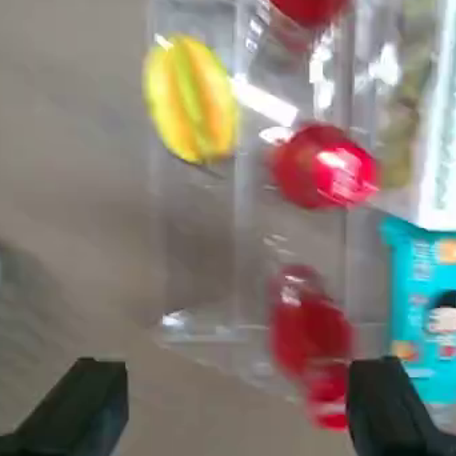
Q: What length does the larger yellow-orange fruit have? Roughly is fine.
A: 0.10 m
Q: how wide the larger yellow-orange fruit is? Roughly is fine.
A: 0.07 m
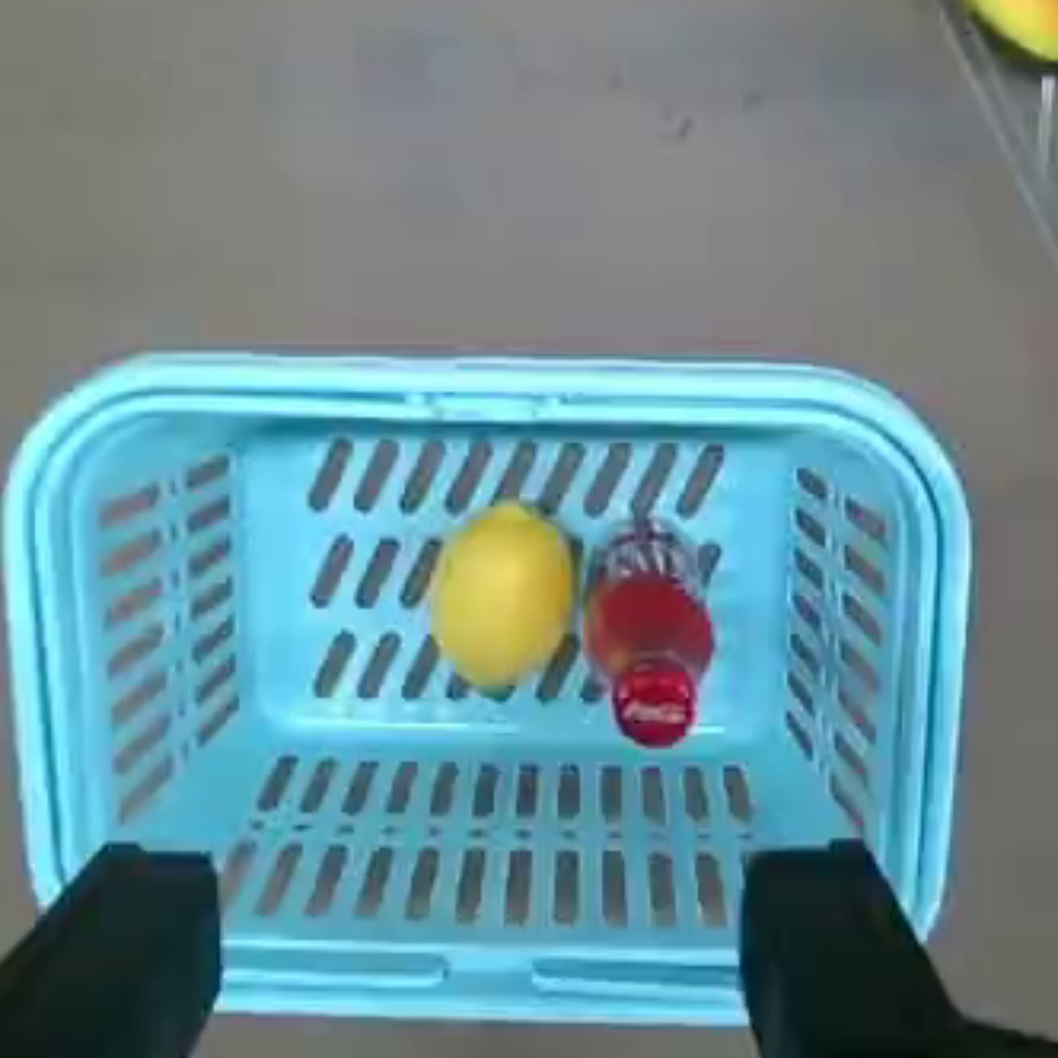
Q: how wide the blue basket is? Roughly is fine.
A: 0.32 m
